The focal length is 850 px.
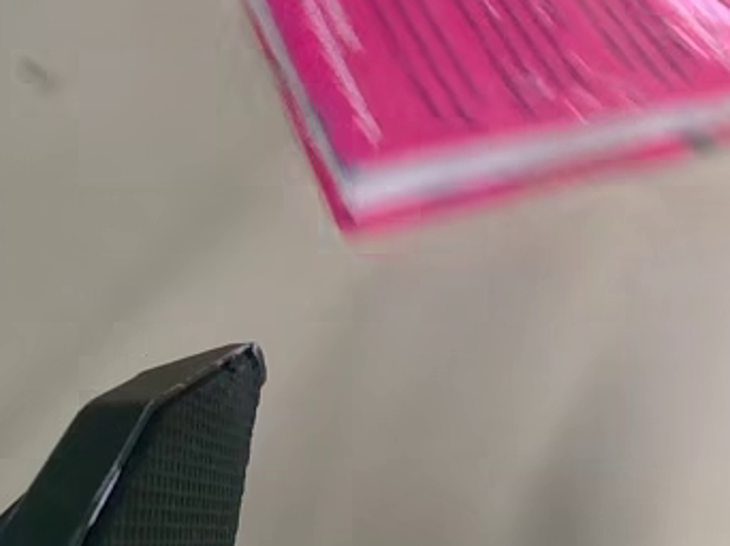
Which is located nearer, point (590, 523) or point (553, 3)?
point (590, 523)

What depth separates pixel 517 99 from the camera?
24.5 centimetres

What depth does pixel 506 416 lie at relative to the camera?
199mm

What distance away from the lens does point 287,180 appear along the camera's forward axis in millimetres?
246

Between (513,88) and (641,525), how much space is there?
0.132 meters

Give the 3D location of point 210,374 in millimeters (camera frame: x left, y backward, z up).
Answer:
(16, -93, -11)

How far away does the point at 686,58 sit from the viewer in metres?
0.256

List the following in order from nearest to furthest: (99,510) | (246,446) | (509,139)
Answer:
(99,510), (246,446), (509,139)

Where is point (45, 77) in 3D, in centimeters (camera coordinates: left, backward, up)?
(9.5, -26.4, 5.8)

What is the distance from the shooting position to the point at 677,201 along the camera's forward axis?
0.246 m

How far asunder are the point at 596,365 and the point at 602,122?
0.077 meters

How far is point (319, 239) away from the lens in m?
0.234

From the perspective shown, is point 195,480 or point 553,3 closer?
point 195,480

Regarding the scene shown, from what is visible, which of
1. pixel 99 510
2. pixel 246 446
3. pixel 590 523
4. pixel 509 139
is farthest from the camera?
pixel 509 139

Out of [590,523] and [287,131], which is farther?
[287,131]

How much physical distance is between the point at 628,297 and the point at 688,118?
0.227ft

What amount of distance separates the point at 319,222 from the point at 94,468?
17.0 cm

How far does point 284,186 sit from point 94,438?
6.85 inches

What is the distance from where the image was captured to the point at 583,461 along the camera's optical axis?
0.624 feet

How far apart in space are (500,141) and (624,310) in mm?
59

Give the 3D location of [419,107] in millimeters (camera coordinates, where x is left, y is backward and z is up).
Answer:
(-16, -242, 48)

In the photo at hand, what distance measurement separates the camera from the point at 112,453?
0.072 metres

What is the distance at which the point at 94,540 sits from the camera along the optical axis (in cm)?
6.5
